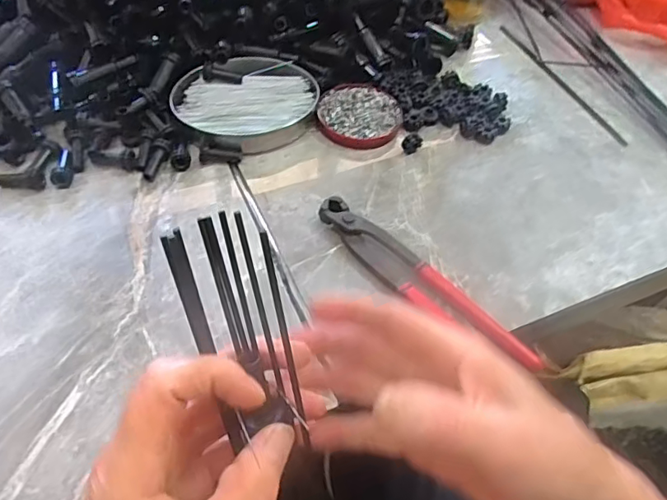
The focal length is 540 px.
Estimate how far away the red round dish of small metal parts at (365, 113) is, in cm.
53.0
